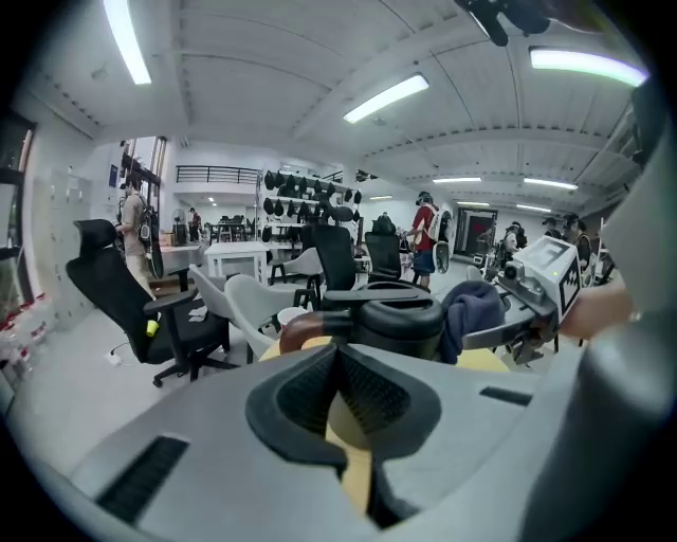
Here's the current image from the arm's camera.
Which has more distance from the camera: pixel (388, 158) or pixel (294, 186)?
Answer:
pixel (388, 158)
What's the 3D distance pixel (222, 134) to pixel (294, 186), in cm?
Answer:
190
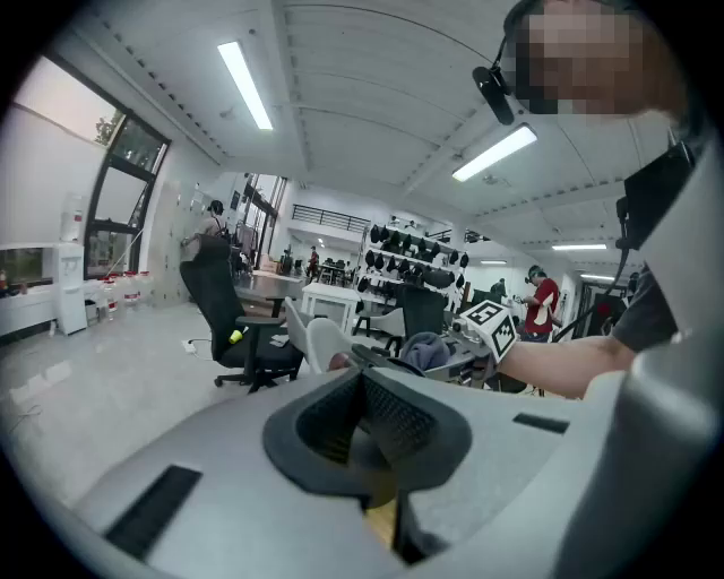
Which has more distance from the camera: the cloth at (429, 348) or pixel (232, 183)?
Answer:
pixel (232, 183)
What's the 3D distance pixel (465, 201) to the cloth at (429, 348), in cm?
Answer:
405
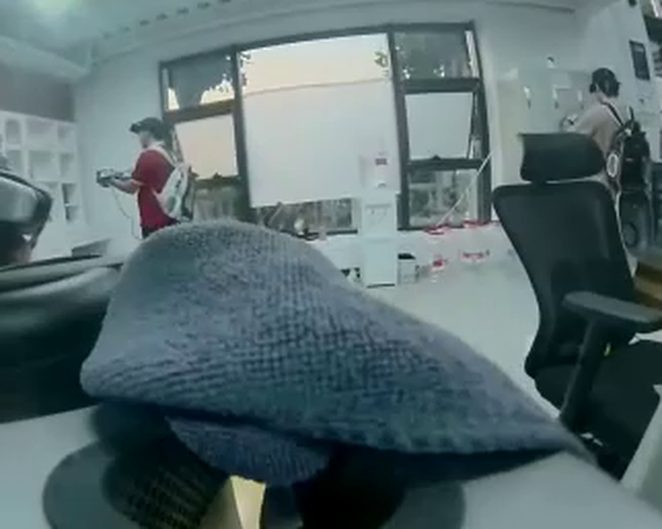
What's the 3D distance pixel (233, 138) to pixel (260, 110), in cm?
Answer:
44
